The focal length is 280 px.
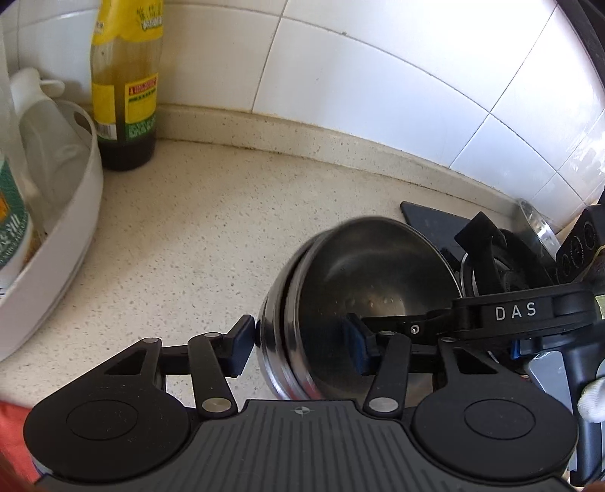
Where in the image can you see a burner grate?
(495, 253)

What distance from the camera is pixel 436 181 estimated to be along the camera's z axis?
41.5 cm

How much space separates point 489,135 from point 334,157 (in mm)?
269

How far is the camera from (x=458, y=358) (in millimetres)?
81

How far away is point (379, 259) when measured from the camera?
0.545 ft

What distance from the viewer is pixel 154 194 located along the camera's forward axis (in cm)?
24.3

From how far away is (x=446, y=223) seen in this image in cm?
37.3

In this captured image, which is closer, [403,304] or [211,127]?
[403,304]

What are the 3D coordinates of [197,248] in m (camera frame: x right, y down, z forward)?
(-0.087, -0.006, 0.228)

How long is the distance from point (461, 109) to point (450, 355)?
38.3 cm

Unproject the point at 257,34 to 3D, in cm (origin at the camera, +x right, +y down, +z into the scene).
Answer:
(-4.4, -22.7, 22.3)

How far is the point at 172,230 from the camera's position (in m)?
0.23

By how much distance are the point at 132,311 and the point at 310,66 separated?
0.30 meters

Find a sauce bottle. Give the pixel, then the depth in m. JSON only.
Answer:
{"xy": [127, 87], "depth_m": 0.174}

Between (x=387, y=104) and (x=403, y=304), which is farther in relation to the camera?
(x=387, y=104)

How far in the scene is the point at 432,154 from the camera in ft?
1.26

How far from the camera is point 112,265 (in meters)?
0.19

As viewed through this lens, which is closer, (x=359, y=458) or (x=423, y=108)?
(x=359, y=458)

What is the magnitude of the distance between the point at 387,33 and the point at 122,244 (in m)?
0.34
